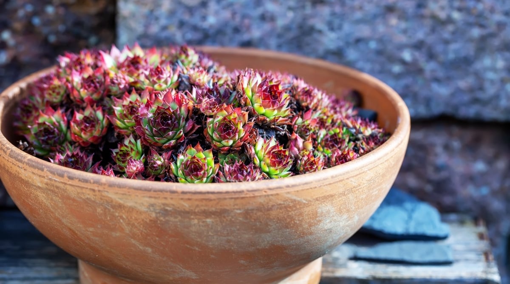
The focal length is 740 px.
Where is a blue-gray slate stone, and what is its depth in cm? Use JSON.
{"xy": [407, 253], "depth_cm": 59.6}
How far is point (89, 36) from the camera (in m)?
0.677
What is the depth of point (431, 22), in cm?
67.6
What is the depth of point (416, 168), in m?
0.726
